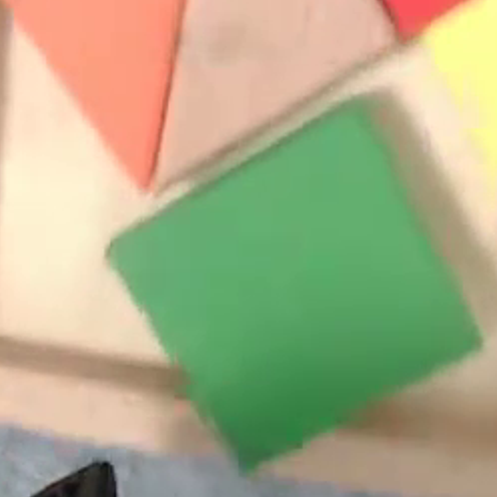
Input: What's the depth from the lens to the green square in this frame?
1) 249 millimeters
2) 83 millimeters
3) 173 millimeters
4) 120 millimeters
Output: 4
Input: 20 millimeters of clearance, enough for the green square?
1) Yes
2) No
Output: 2
